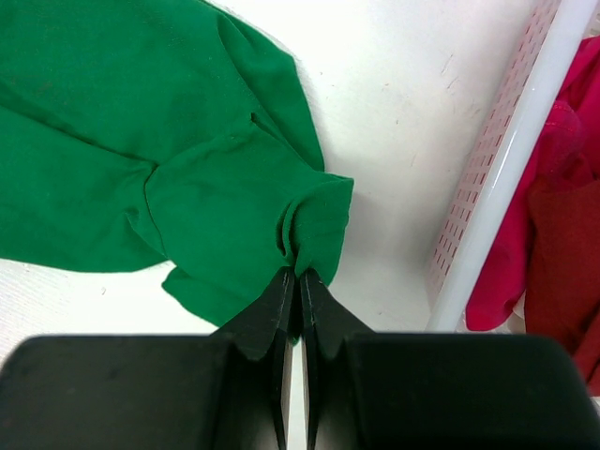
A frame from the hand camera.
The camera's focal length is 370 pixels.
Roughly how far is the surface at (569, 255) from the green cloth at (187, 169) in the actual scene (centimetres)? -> ~21.4 cm
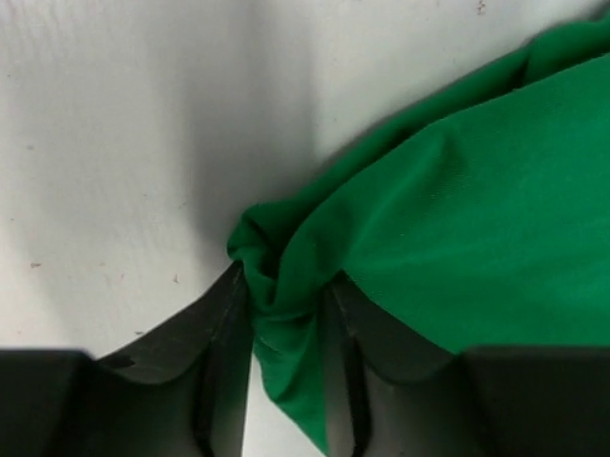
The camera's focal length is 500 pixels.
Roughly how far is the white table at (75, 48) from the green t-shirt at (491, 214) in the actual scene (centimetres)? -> ~11.2 cm
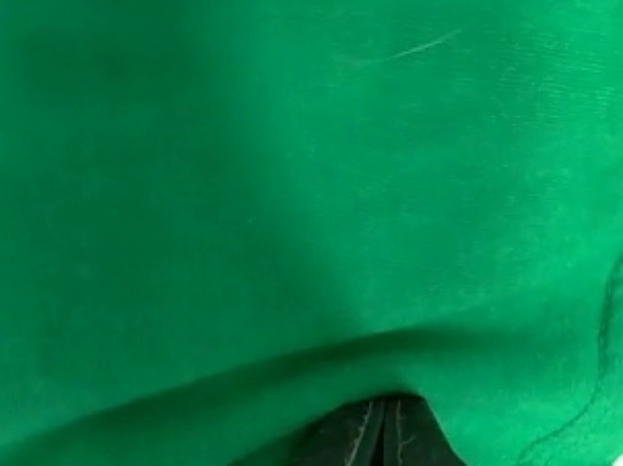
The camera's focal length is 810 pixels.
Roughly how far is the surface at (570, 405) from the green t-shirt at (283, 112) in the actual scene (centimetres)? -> ~8.0 cm
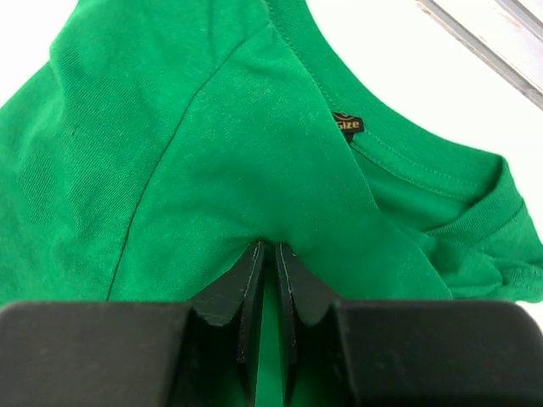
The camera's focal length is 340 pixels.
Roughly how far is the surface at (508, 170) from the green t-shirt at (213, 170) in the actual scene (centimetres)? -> ~13.6 cm
